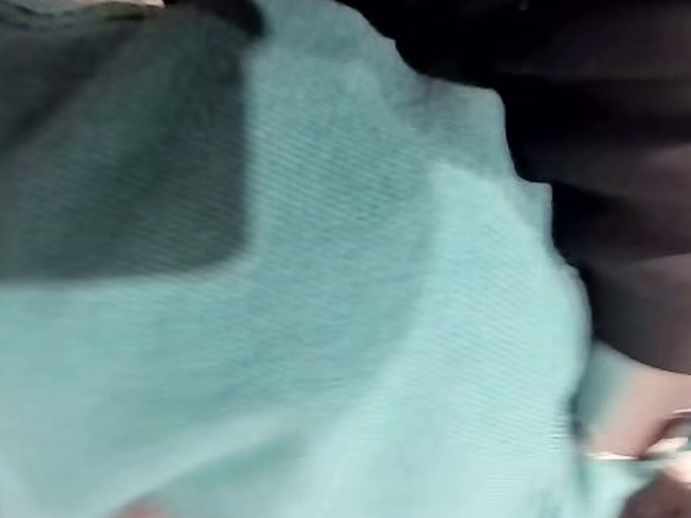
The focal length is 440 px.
Q1. distance camera pixel x=67, y=239
A1. 5.2 centimetres

Q2. distance camera pixel x=688, y=108
A2. 4.0 centimetres

Q3. distance camera pixel x=97, y=71
A3. 5.5 centimetres

Q4. distance camera pixel x=130, y=297
A4. 5.1 centimetres

Q5. distance camera pixel x=33, y=127
A5. 5.6 centimetres

Q6. distance camera pixel x=199, y=203
A6. 5.1 centimetres

Q7. Please estimate how far pixel x=33, y=127 lies from pixel x=97, y=71.
A7. 1.0 centimetres

